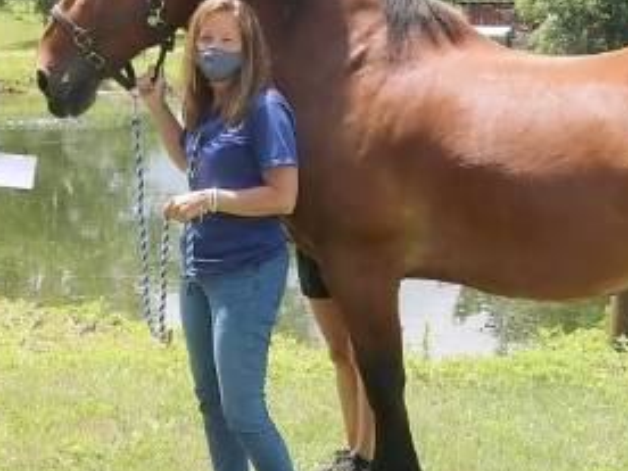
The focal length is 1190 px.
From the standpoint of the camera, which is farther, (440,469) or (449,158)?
(440,469)

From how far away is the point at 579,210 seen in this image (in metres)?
4.26

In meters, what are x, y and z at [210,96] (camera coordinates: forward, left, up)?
(4.28, 0.37, 0.50)

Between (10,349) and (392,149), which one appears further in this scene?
(10,349)

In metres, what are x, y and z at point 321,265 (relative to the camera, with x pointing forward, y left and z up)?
(4.59, -0.03, -0.11)

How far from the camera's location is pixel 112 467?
18.1 feet

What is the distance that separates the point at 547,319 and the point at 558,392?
236 inches

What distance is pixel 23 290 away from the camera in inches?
534

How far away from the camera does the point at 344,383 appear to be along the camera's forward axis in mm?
5417

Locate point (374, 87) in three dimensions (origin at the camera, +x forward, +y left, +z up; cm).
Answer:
(452, -23, 57)

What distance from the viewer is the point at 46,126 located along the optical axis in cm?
2796

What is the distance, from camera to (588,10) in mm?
39453

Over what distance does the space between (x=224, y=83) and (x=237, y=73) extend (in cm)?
6

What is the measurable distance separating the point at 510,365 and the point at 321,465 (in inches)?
113

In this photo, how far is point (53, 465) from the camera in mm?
5539

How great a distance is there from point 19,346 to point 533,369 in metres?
4.01

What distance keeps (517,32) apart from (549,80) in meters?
43.0

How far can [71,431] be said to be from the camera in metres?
6.08

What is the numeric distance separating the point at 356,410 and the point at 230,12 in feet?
6.86

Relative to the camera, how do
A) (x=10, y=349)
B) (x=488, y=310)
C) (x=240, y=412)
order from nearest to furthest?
1. (x=240, y=412)
2. (x=10, y=349)
3. (x=488, y=310)

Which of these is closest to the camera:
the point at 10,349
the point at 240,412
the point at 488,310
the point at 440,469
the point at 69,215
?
the point at 240,412

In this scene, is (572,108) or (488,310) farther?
(488,310)

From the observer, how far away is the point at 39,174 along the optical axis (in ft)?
71.2
